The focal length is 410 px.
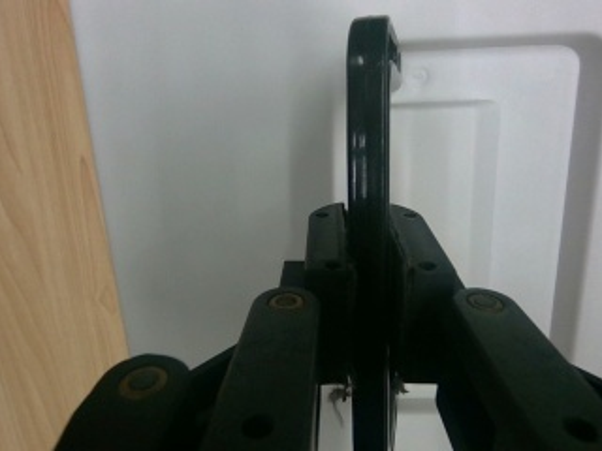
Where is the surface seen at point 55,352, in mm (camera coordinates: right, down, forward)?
(-189, 98, 323)

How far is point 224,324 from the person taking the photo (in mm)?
291

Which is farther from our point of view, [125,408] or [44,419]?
[44,419]

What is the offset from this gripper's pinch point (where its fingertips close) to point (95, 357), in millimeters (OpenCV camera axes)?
(-174, 95, 207)

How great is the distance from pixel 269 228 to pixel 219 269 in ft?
0.156

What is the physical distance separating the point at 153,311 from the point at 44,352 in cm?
10.4

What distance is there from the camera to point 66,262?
11.83 inches

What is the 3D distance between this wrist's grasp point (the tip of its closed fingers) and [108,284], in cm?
24.7

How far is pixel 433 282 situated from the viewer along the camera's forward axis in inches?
3.06

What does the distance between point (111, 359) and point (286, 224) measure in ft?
0.586

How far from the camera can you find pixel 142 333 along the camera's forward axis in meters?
0.303

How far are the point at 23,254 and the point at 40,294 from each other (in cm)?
3.2

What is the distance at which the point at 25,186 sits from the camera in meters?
0.290

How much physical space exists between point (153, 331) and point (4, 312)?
0.394 ft

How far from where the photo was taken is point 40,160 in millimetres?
283

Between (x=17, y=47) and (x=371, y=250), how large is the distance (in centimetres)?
29.0

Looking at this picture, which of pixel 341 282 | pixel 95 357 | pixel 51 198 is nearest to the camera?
pixel 341 282

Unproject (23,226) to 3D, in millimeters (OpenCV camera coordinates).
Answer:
(-197, 1, 298)

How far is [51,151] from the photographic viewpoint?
0.920ft

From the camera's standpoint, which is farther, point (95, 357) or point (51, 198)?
point (95, 357)

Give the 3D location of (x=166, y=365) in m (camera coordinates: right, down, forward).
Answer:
(-0.020, 0.021, 0.063)

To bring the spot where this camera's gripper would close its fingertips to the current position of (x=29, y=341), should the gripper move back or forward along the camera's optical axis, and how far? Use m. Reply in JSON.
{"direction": "forward", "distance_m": 0.212}

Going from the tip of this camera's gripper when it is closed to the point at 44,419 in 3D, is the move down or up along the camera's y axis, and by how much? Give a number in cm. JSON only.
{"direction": "down", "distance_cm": 15.4}

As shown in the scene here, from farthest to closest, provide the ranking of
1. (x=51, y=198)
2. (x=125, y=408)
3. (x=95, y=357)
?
(x=95, y=357), (x=51, y=198), (x=125, y=408)

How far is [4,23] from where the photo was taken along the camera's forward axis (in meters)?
0.263

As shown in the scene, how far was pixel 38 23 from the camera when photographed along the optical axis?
0.853 feet
